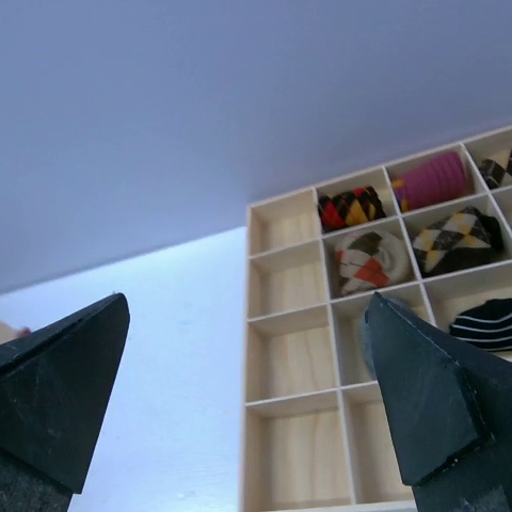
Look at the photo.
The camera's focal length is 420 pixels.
the depth at the sock at column 505, row 324?
1: 0.213 metres 2: 0.108 metres 3: 0.419 metres
3
How far do the fingertips need to slide left or right to match up with the sock at column 505, row 324?
1: 0.249 metres left 2: 0.249 metres right
2
